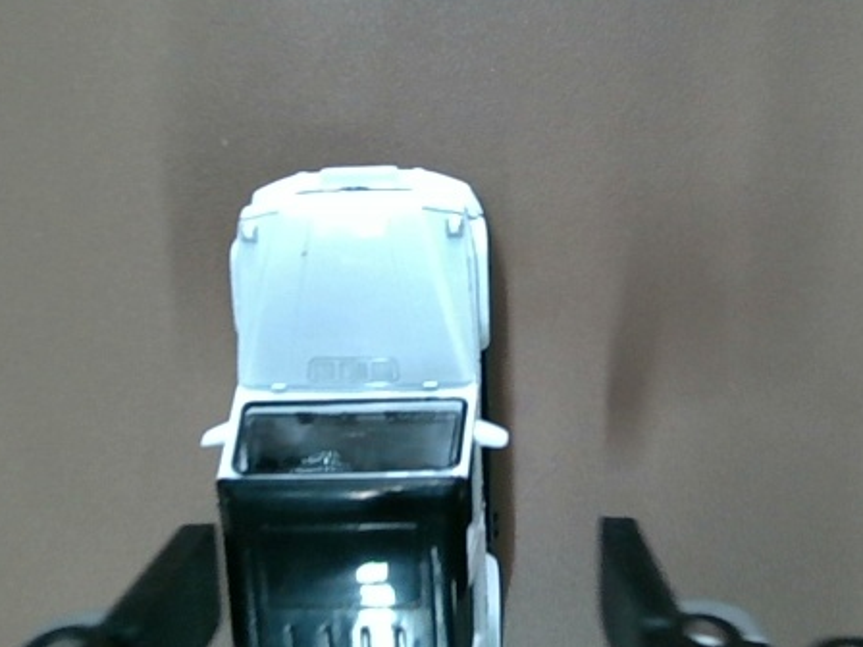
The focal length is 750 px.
Operator: What is the two-direction offset between the gripper axis and the jeep seen at (359, 316)? No need to be exact. Reply in plain English.
Robot: Lining up the fingers on the jeep seen at (359, 316) means moving them 8 mm left and 54 mm up.
